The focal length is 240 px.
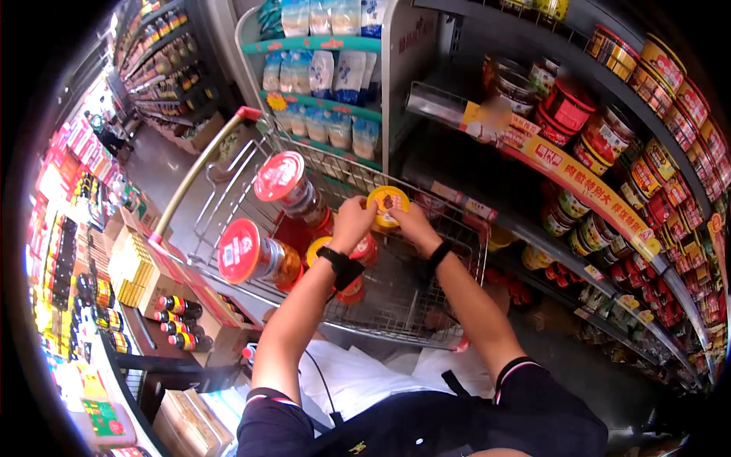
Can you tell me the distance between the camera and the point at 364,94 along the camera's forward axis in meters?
0.61

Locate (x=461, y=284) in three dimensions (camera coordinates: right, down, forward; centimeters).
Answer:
(13.6, 8.2, 41.4)

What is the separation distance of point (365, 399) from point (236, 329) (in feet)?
2.26

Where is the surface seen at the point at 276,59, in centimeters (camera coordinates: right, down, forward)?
(-41.5, -66.8, 60.2)

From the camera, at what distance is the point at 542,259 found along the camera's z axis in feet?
2.23

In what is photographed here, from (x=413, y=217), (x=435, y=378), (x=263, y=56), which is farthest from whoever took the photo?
(x=263, y=56)

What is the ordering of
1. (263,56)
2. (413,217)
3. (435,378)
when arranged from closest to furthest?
1. (413,217)
2. (435,378)
3. (263,56)

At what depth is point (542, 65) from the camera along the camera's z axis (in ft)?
1.09

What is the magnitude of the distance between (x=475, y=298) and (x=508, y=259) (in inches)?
23.38

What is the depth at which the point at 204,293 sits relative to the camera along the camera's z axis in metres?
0.82

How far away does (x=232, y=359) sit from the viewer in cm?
83.6

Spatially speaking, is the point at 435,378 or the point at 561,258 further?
the point at 561,258

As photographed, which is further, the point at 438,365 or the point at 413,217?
the point at 438,365

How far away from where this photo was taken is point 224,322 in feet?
2.46

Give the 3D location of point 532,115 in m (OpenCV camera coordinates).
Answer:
(0.325, -0.280, 0.402)

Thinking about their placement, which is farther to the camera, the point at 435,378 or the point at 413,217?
the point at 435,378

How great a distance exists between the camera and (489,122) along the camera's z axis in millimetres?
422

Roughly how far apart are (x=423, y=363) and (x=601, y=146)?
724 millimetres

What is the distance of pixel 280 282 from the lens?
52.3 centimetres

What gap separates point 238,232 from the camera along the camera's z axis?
1.427 ft

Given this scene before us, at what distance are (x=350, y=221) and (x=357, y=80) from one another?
434 mm

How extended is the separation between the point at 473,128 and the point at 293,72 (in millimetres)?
625

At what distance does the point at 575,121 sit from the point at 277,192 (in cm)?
66.5
